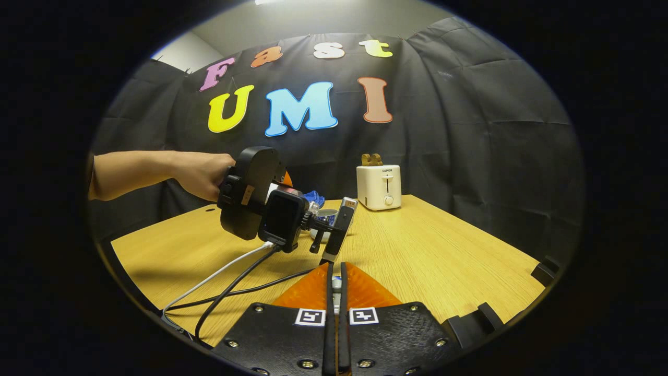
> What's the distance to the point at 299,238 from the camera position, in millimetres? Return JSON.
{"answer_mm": 377}
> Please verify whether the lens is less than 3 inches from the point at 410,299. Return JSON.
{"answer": false}
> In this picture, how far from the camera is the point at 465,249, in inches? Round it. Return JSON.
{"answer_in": 9}
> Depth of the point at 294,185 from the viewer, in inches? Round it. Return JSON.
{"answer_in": 30}
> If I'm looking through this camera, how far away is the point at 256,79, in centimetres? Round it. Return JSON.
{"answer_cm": 67}
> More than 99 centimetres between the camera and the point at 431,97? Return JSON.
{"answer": false}
